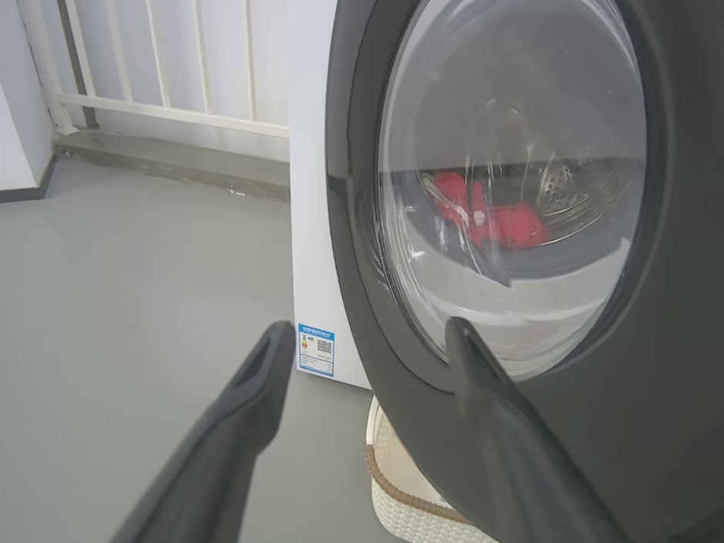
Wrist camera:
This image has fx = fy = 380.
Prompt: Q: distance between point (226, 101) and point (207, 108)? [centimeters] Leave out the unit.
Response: 7.6

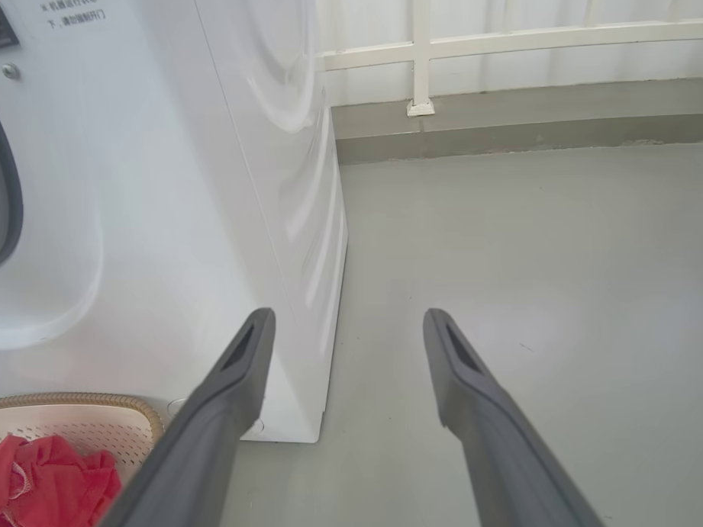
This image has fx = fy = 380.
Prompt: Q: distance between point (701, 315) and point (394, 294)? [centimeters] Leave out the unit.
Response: 47.5

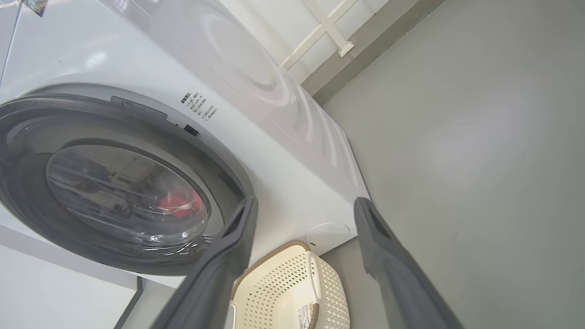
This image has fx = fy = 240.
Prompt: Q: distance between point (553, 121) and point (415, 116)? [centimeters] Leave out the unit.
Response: 33.1

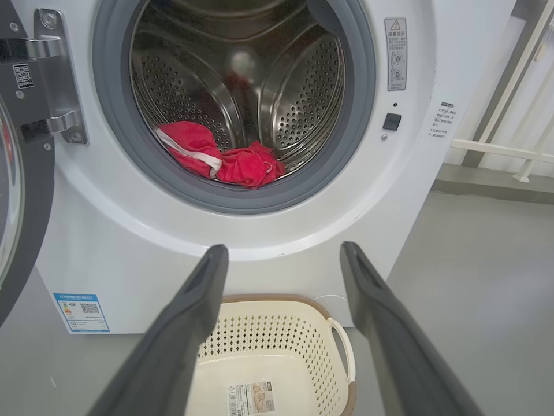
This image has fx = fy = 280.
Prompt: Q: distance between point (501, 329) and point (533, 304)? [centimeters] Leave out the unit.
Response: 21.4

